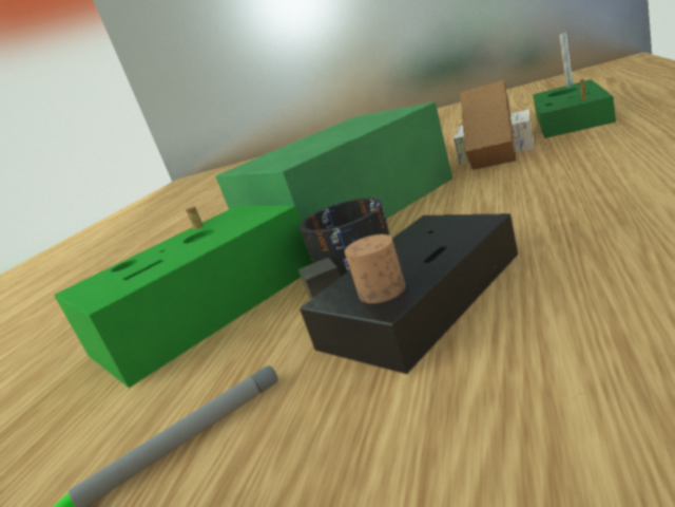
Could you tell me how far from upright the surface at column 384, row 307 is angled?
90 degrees.
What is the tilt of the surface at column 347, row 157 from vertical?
0 degrees.
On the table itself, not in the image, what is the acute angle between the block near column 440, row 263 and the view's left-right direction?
48 degrees.
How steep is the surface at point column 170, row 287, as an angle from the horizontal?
90 degrees.
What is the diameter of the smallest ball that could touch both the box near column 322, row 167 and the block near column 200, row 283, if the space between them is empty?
0.2 in.
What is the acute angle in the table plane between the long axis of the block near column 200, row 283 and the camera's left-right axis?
43 degrees.
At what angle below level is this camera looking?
20 degrees.
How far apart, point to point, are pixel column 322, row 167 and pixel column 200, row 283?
5.6 in.
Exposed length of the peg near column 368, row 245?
1.1 in.
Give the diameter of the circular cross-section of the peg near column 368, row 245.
1.0 in.
